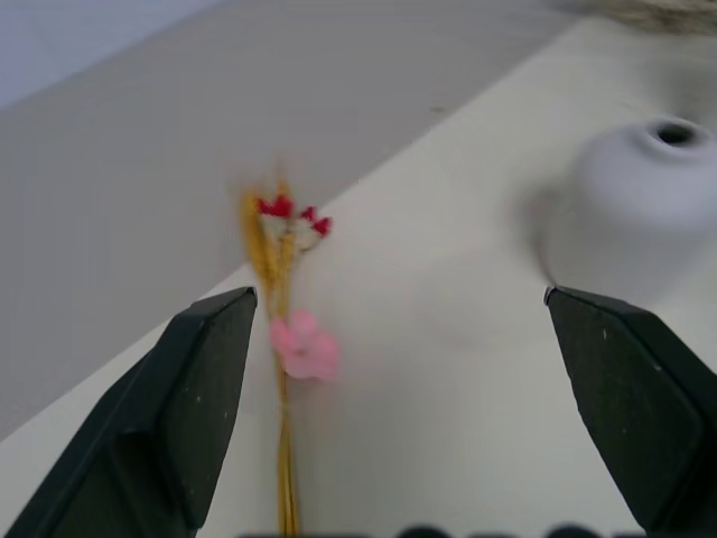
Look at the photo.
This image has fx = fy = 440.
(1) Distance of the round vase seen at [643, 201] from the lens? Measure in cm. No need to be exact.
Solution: 19
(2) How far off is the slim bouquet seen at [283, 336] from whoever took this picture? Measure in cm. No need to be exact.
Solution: 24
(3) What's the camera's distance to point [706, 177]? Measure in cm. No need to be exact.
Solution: 18
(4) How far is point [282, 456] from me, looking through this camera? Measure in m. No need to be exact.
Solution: 0.22
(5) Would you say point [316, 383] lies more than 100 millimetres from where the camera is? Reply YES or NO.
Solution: YES
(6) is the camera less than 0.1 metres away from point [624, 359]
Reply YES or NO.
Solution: YES
